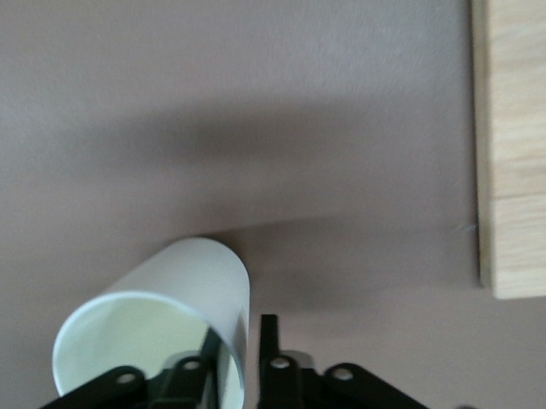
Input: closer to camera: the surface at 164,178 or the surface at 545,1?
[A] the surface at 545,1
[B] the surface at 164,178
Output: A
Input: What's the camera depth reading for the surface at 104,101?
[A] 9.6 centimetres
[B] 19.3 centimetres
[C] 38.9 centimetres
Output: B
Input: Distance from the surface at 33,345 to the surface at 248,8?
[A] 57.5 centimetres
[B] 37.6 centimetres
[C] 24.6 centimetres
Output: C
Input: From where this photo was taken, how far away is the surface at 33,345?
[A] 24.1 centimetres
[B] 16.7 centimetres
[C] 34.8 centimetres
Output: A
